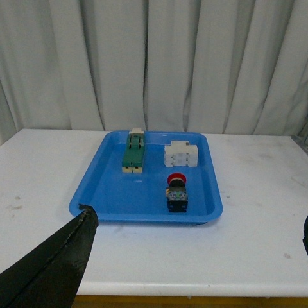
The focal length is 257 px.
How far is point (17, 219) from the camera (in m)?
0.443
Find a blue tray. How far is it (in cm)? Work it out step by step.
Location: (113, 192)
Opposite edges: (84, 175), (216, 178)
Span in pixels = √((216 − 84)² + (178 − 175)²) = 132 px
Actual span ≈ 25.9 cm
Distance = focal length × actual span ÷ span in pixels = 257 × 25.9 ÷ 132 = 50.4 cm
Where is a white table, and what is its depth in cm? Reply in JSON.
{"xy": [269, 212], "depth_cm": 47.9}
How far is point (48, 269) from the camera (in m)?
0.069
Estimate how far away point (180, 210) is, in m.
0.453
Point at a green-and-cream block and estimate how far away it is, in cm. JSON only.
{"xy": [134, 157], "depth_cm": 55.9}
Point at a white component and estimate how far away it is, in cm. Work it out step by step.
Location: (181, 155)
Opposite edges: (165, 154), (197, 154)
Span in pixels = 197 − 165 = 32 px
Actual span ≈ 7.3 cm
Distance = focal length × actual span ÷ span in pixels = 257 × 7.3 ÷ 32 = 58.6 cm
